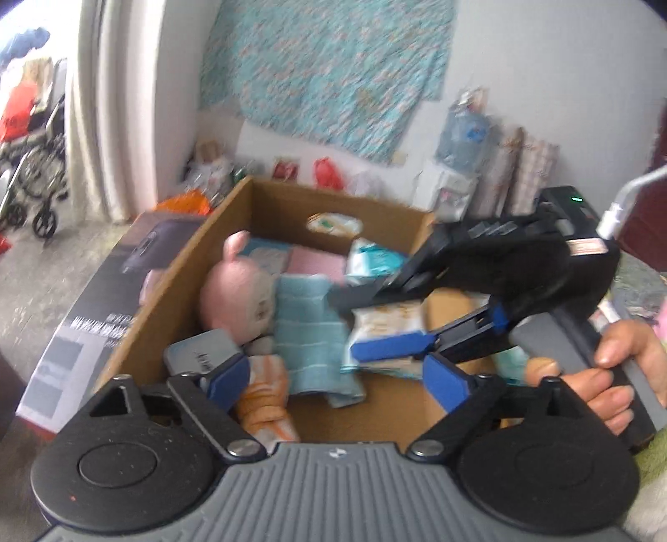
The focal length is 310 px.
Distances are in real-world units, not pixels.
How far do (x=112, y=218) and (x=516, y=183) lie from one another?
7.689 ft

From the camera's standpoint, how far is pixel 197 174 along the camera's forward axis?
1497 millimetres

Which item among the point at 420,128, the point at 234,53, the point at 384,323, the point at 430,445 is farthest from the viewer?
the point at 420,128

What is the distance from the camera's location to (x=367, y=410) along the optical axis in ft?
0.983

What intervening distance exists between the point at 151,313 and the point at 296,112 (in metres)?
1.727

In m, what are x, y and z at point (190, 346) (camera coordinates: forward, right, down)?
(0.242, -0.123, 0.050)

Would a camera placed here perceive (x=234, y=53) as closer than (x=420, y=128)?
Yes

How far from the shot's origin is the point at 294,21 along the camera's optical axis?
4.154ft

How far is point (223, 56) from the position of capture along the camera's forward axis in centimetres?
133.3

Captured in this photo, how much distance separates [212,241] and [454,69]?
184.8 centimetres

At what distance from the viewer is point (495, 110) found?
1536 millimetres

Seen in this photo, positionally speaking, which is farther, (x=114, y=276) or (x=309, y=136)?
(x=309, y=136)

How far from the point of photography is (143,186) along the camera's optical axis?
4.032ft

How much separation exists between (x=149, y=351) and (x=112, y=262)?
1.256ft

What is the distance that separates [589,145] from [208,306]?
99.64 inches

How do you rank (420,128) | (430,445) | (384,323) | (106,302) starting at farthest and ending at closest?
(420,128), (106,302), (384,323), (430,445)

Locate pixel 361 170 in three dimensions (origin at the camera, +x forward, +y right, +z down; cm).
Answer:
(185.2, 15.0, -71.7)

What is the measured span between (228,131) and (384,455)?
193.4 cm

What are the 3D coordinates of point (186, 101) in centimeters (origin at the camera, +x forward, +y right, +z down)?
(131.9, -79.4, -98.4)

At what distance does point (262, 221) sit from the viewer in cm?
47.8

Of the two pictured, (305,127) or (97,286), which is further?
(305,127)

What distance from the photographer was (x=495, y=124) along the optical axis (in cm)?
155.1

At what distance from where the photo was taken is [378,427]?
0.286m
